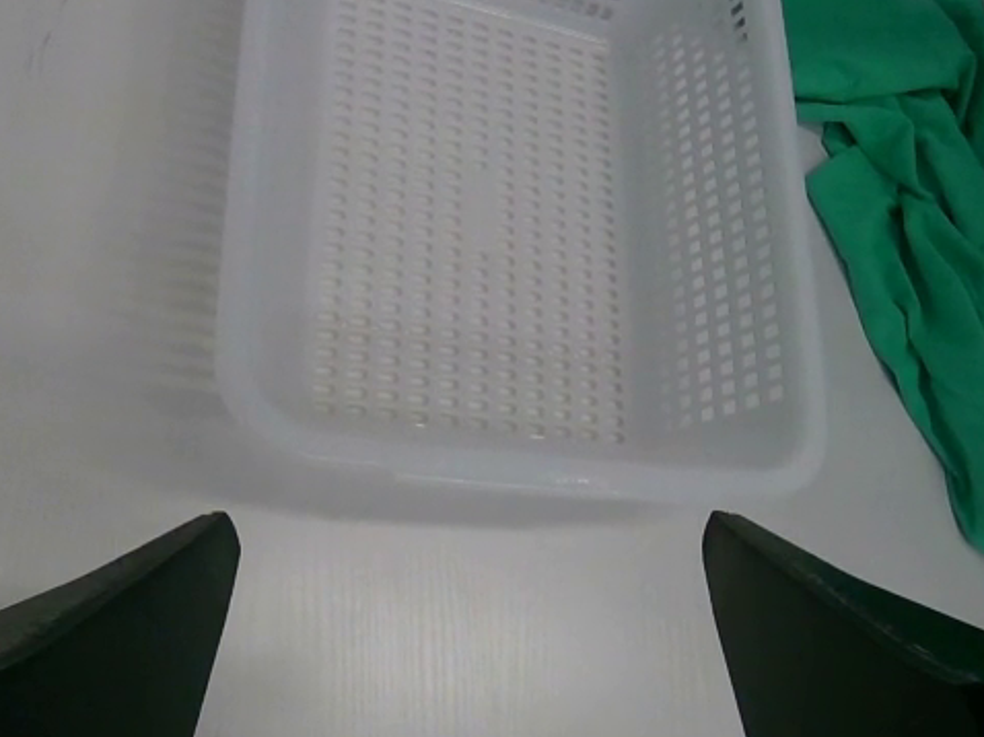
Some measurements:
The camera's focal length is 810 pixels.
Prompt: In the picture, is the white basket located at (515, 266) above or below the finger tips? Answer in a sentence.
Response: In the picture, the white basket located at (515, 266) is above the finger tips.

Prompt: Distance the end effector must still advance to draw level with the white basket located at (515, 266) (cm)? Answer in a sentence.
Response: The approach depth from the fingertips to the white basket located at (515, 266) is about 27.1 centimeters.

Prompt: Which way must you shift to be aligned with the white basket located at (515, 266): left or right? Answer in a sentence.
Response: To line up with the white basket located at (515, 266), the gripper must shift right.

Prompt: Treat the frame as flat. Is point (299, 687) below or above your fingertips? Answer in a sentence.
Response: In the frame, point (299, 687) is below the fingertips.

